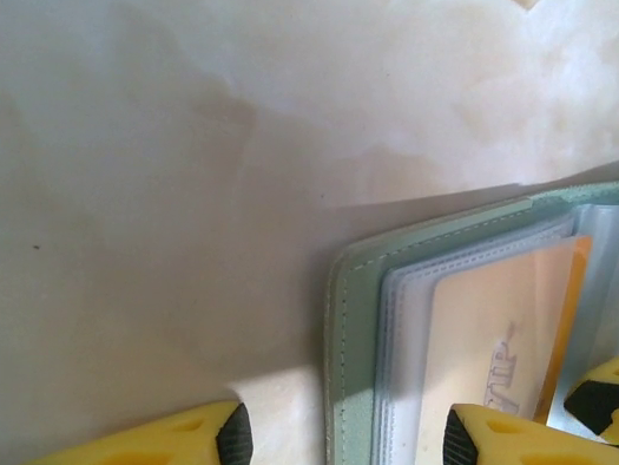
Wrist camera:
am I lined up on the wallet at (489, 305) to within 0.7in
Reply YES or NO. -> NO
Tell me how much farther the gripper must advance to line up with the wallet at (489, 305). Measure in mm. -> 26mm
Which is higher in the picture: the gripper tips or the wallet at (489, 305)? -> the wallet at (489, 305)
